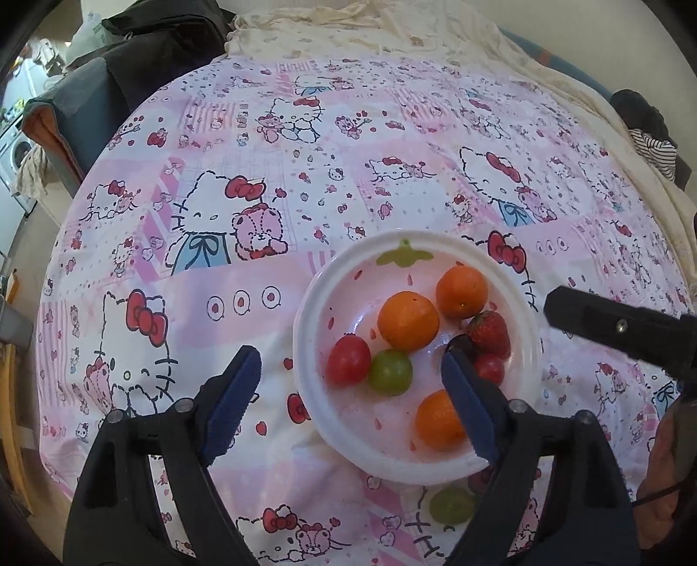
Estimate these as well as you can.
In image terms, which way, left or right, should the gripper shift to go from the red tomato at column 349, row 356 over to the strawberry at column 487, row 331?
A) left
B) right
B)
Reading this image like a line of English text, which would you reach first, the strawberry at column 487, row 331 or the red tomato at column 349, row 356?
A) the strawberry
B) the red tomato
B)
